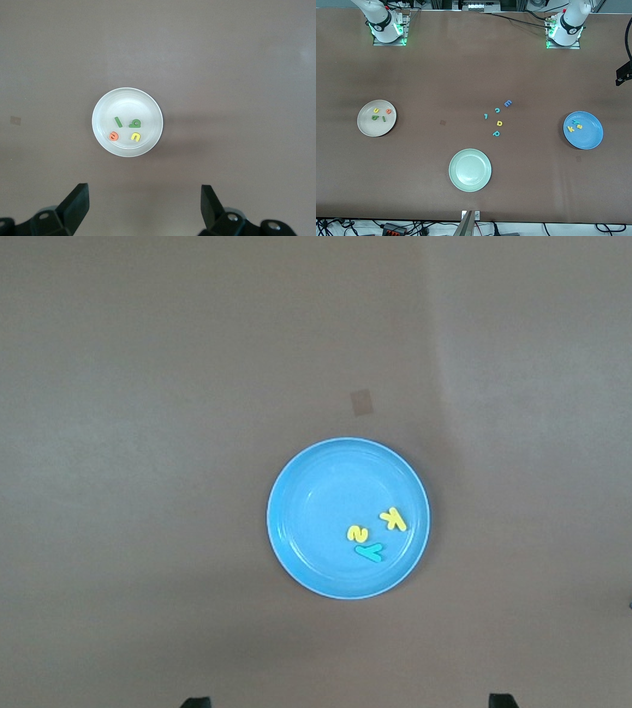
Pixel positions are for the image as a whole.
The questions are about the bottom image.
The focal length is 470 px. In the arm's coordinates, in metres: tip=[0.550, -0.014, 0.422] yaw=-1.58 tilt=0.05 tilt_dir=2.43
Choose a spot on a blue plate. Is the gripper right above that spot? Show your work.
Blue plate: at (306, 547)
Spot straight below the gripper: (385, 535)
Error right in the picture ≈ -0.099 m
Error up in the picture ≈ -0.014 m
Picture right, in the arm's axes = (cos(yaw), sin(yaw)) = (cos(-1.58), sin(-1.58)) = (-0.009, -1.000)
Picture up, in the arm's axes = (-sin(yaw), cos(yaw)) = (1.000, -0.009)
Move = error right * picture right + error up * picture up = -0.099 * (-0.009, -1.000) + (-0.014) * (1.000, -0.009) = (-0.013, 0.099) m
Goal = tip + move = (0.550, -0.014) + (-0.013, 0.099) = (0.537, 0.085) m
Length of the move = sqrt((-0.013)^2 + 0.099^2) = 0.100 m
Lined up (within 0.02 m)? 0.100 >= 0.02, so no
